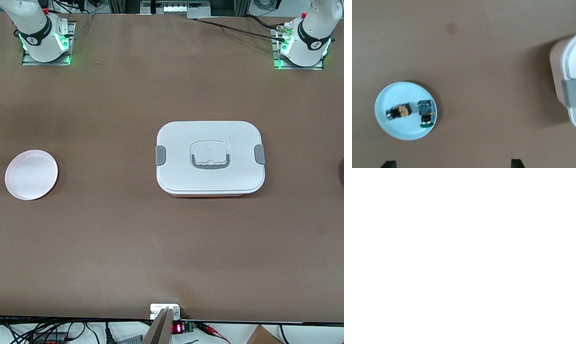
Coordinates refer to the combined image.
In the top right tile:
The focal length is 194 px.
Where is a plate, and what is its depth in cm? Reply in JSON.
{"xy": [406, 129], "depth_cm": 60.5}
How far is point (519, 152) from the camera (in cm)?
62.8
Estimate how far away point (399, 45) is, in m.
0.540
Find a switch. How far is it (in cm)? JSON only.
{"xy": [401, 111], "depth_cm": 56.1}
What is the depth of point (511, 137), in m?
0.614
